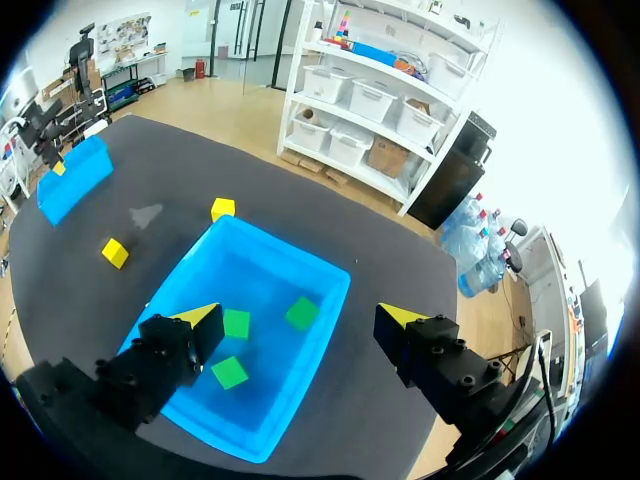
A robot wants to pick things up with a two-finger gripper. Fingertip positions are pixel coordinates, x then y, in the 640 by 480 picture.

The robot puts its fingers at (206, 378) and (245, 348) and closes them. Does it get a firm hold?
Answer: Yes

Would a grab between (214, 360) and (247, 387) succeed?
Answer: Yes

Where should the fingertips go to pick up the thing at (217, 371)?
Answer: [[213, 381], [251, 362]]

